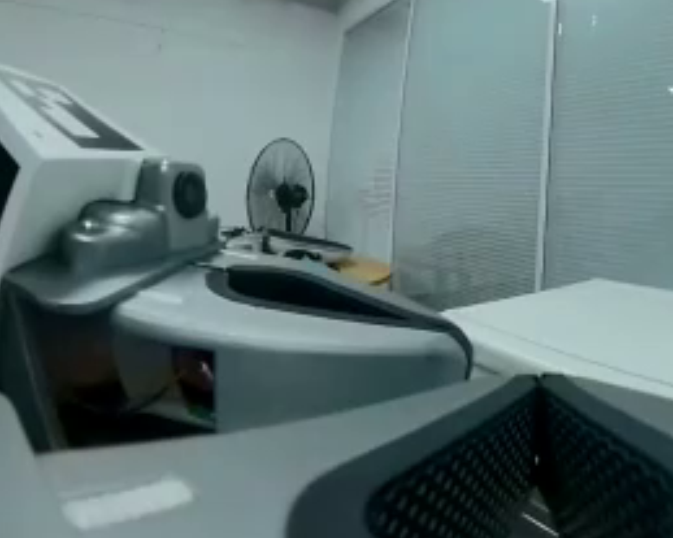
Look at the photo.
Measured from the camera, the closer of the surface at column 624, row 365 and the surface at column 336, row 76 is the surface at column 624, row 365.
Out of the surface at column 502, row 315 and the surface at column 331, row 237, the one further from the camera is the surface at column 331, row 237.
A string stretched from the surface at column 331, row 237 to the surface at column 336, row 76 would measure 1.29m.
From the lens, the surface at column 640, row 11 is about 0.77m away.
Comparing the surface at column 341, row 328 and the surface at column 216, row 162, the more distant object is the surface at column 216, row 162.
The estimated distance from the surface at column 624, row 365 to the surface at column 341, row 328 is 0.17m.
